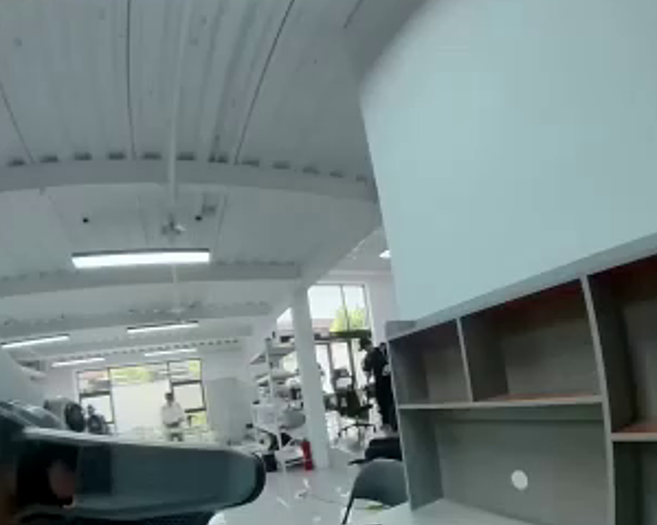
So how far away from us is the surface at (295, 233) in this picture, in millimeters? 3729 millimeters
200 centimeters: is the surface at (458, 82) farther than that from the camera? no
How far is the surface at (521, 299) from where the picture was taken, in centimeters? 62.2 centimeters
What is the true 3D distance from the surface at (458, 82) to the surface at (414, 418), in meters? 1.057 meters
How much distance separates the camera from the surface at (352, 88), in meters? 2.142 meters
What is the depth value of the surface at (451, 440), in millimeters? 859 millimeters
